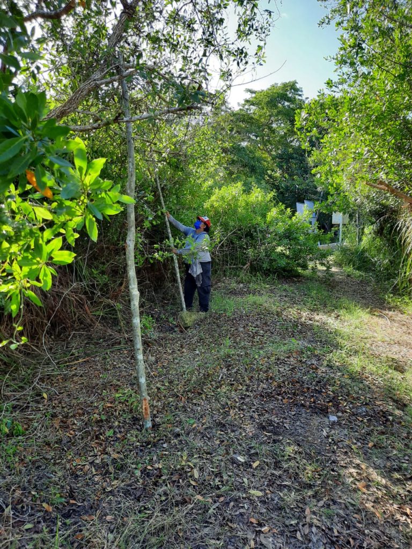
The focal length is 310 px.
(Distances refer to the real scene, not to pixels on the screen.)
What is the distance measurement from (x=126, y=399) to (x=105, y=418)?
0.87 ft

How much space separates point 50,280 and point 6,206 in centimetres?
34

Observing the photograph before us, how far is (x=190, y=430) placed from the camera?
256 centimetres

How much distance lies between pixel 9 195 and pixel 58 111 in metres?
1.47

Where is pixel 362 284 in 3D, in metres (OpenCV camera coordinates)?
(3.61, 0.24, 7.09)

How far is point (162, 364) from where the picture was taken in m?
3.52

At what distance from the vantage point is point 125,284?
407cm

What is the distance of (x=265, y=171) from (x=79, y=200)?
19834 mm

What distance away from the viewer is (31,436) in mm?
2393

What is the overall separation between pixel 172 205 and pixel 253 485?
3890 mm

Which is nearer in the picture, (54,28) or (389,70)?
(54,28)

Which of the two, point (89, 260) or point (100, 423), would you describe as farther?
point (89, 260)

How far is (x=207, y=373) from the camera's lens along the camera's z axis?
3334 millimetres

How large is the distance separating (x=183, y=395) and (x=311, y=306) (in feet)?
11.2

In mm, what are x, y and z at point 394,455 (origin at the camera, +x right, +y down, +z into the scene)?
(1429, 1376, 2330)

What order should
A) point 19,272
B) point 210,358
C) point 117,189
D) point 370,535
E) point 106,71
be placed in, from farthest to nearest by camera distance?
point 210,358 → point 106,71 → point 370,535 → point 19,272 → point 117,189

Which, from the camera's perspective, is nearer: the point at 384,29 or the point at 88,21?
the point at 88,21

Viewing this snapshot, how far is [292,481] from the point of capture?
2107mm

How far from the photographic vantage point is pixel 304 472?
217cm

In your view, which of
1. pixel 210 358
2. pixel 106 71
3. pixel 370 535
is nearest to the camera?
pixel 370 535

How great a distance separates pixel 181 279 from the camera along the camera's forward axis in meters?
5.61

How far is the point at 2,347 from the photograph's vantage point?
3.08 metres

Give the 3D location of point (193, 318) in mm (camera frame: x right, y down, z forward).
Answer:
(-190, 665, 4609)
